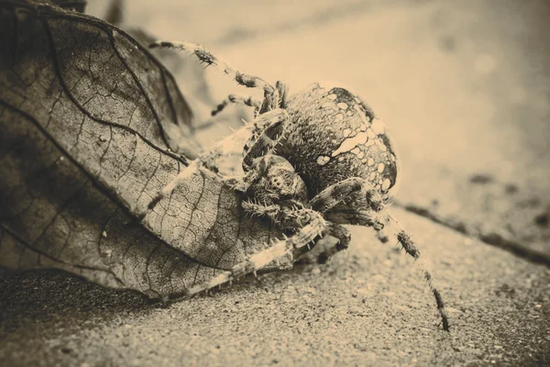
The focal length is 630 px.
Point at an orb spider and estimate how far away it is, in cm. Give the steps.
Pixel: (310, 171)
Endpoints: (167, 41), (447, 330)
Span in the image = √((447 − 167)² + (330 − 41)²) = 402 px
True span ≈ 3.0 cm
Depth = focal length × true span / span in the image = 630 × 3.0 / 402 = 4.7 cm
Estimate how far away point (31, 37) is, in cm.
3.6
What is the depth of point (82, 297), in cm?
3.9
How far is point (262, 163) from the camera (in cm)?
4.5
